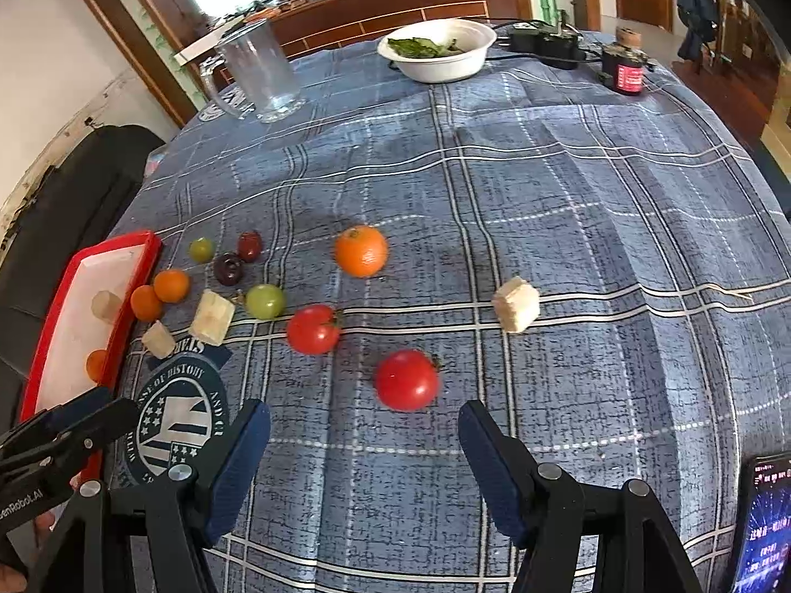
Thinking about the blue plaid cloth at pixel 463,149, would the round red tomato at pixel 406,378 need to go farther away from the camera or closer to the camera to end up in the same spot?
Answer: farther
In image coordinates, must the blue plaid cloth at pixel 463,149 move up or down to reach the orange at pixel 360,247?
Answer: down
Horizontal direction for moving the round red tomato at pixel 406,378 to the dark fruit at pixel 226,267? (left/right)
Answer: left
If someone slid the round red tomato at pixel 406,378 over to the dark fruit at pixel 226,267, would it travel up or down in the frame?
Answer: up
Direction check: does moving the blue plaid cloth at pixel 463,149 to the dark fruit at pixel 226,267 mean going left or right in the image?
Answer: left
Would the round red tomato at pixel 406,378 be too wide for fingers opened to 1.7 cm? Reply YES or NO.
Answer: YES.
Given that the dark fruit at pixel 226,267 won't move, must the orange at pixel 360,247 go left or right to reach it?
Answer: left
